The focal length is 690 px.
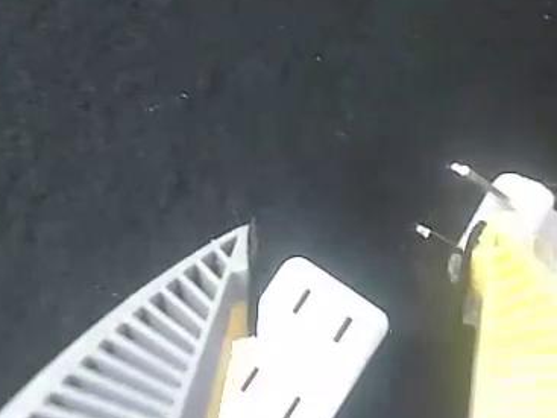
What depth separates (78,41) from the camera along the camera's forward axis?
0.214 metres

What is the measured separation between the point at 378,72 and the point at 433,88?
1.7cm

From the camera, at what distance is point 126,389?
90 millimetres

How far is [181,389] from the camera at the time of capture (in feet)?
0.298

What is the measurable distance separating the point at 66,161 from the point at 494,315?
0.143 metres

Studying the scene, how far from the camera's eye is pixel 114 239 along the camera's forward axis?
7.76 inches

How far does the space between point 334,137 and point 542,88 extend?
65 mm

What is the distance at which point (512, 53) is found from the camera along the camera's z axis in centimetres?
20.6

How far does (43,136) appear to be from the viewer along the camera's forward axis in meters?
0.207

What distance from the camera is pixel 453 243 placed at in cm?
19.1

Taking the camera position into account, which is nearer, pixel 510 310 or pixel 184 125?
pixel 510 310

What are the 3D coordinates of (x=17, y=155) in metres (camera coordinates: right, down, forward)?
(-0.075, -0.016, 0.205)

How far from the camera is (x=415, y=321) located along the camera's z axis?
0.187 m

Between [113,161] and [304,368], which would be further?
[113,161]

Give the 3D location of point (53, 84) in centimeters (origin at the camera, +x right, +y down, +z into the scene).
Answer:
(-6.7, -3.8, 21.1)

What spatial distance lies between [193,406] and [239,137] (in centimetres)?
12.0

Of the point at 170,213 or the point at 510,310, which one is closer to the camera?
the point at 510,310

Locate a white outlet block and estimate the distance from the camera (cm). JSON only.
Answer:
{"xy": [290, 377], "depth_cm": 17.3}

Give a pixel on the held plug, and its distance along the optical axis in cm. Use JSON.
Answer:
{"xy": [524, 213], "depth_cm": 12.7}
